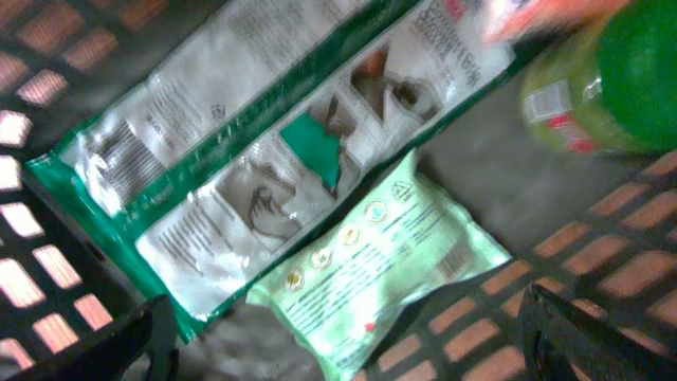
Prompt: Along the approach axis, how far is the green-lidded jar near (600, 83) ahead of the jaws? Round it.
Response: 4in.

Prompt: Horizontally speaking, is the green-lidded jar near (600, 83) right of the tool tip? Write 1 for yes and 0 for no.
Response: 1

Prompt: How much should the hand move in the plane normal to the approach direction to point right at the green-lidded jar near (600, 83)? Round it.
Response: 5in right, 2in up.

